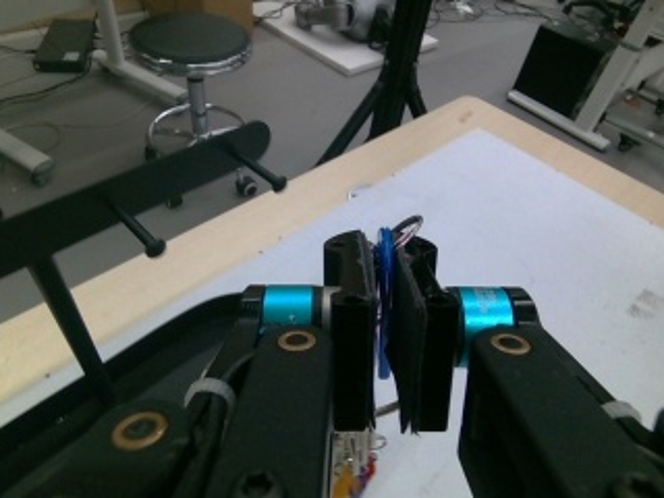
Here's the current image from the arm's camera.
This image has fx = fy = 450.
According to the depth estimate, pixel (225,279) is 0.410 metres from the camera.
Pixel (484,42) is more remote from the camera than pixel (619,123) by 0.689 metres.
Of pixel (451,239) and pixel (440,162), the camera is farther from pixel (440,162).
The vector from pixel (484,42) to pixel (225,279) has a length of 2.734 metres.
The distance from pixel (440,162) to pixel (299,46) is 1.921 metres.
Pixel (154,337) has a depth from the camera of 0.331 metres.
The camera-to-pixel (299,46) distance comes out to 2.246 metres.
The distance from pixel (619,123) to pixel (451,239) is 1.922 metres.
